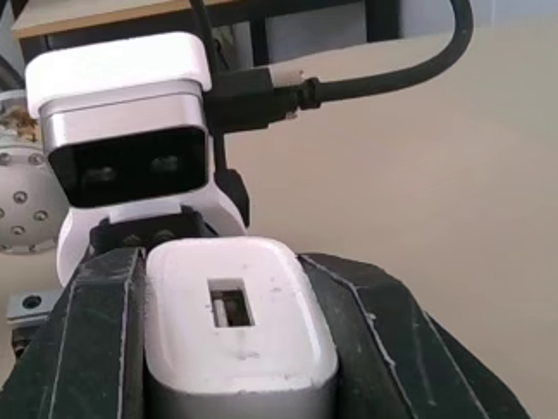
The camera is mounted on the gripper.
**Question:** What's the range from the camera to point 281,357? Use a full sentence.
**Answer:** The estimated depth of point 281,357 from the camera is 76 millimeters.

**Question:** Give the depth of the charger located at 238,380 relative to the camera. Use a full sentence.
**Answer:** From the viewpoint of this photo, the charger located at 238,380 is 73 millimeters away.

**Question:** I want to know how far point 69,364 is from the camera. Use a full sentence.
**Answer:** The image puts point 69,364 at a depth of 64 millimeters.

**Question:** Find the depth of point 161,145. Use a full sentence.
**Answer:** Point 161,145 sits 179 millimeters from the camera.

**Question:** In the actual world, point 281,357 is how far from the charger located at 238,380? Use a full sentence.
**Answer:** distance from point 281,357 to the charger located at 238,380 is roughly 6 millimeters

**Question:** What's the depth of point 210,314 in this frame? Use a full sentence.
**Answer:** The distance between the lens and point 210,314 is 82 millimeters.

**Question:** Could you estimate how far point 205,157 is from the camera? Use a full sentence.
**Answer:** In this image, the depth of point 205,157 is roughly 189 millimeters.

